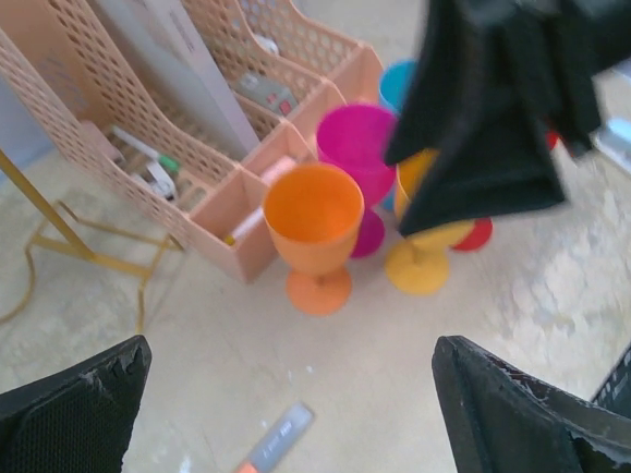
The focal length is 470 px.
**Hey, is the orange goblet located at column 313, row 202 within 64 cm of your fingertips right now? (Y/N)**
Y

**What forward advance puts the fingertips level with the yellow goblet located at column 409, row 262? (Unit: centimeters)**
The yellow goblet located at column 409, row 262 is 29.0 cm ahead.

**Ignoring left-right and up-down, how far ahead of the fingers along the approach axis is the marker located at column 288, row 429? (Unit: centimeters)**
It's 10.8 cm.

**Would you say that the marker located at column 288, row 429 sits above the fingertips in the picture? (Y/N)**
N.

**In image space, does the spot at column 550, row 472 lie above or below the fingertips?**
The spot at column 550, row 472 appears below the fingertips in the shot.

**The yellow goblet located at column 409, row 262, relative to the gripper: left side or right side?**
Pretty sure it's right.

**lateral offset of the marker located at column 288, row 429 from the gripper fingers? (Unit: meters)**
I'd say 0.028 m left.

